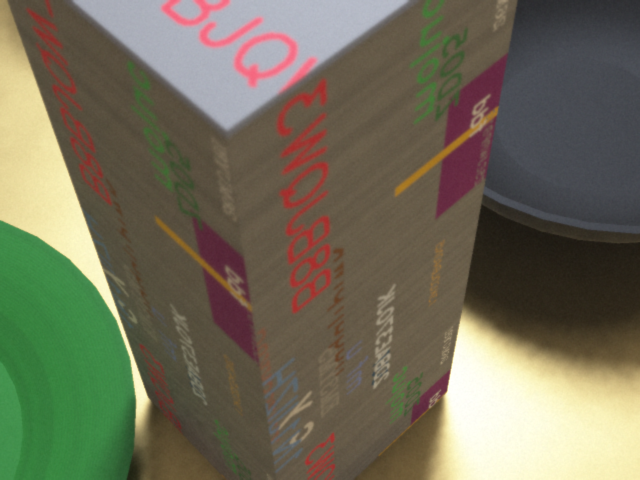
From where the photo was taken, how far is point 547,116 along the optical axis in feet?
1.46

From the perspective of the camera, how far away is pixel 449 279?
30.4cm

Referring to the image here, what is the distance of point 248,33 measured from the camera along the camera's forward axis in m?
0.19

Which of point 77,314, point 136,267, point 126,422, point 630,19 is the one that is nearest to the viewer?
point 136,267

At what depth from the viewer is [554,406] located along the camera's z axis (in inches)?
14.77

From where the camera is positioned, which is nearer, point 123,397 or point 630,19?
point 123,397

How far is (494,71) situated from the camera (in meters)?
0.24

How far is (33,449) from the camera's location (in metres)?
0.36

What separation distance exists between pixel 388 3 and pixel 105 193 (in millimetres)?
95

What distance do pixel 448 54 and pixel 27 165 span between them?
0.27 m

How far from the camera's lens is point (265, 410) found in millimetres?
265

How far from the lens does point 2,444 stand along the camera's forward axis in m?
0.37

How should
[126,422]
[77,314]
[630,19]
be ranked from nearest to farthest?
[126,422] → [77,314] → [630,19]

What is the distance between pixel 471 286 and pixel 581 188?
0.06 m

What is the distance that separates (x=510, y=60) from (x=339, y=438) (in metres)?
0.21

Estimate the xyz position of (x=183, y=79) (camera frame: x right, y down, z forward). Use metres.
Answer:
(-0.024, -0.028, 0.184)

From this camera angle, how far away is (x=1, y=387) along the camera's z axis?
37.9 centimetres

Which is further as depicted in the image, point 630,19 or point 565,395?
point 630,19

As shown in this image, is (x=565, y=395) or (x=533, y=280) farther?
(x=533, y=280)

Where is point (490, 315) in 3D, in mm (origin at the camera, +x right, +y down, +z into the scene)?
(64, 28, 396)

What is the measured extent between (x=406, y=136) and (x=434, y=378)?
0.485ft

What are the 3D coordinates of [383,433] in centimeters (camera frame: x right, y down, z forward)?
(2.1, 6.4, 35.2)

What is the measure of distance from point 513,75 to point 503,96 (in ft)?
0.04
